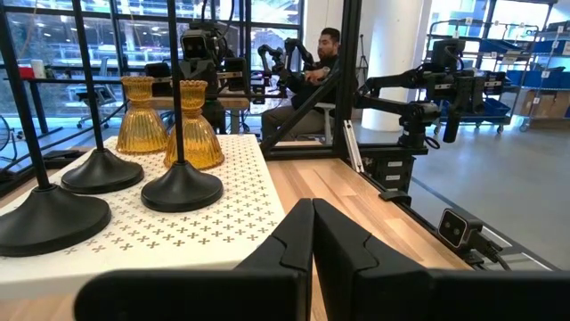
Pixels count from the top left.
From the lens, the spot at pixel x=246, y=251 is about 188 millimeters away.
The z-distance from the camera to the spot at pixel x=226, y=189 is 285 millimeters.
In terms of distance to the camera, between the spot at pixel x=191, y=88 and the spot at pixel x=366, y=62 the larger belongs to the spot at pixel x=366, y=62.
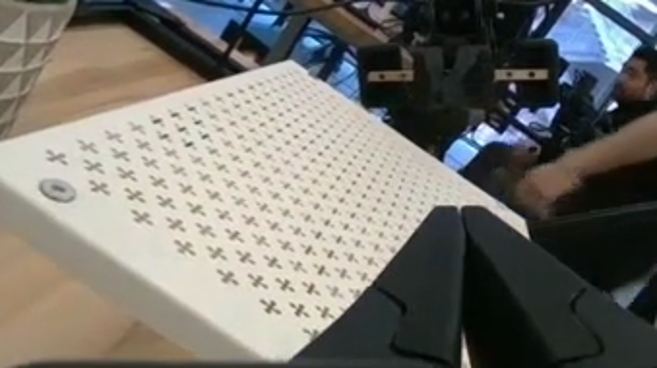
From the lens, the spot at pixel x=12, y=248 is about 393 millimeters away.
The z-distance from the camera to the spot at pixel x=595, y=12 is 3715 millimeters.
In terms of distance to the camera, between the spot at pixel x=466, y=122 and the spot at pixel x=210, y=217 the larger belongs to the spot at pixel x=466, y=122.
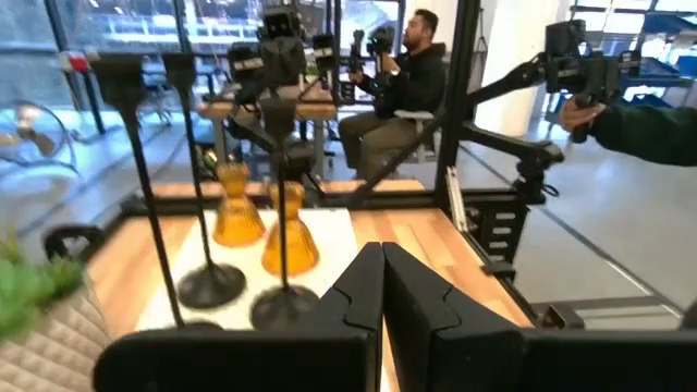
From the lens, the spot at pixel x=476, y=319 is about 61 millimeters away.
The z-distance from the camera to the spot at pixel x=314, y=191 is 884 millimeters.
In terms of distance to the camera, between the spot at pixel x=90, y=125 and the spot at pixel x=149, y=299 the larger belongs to the spot at pixel x=90, y=125.
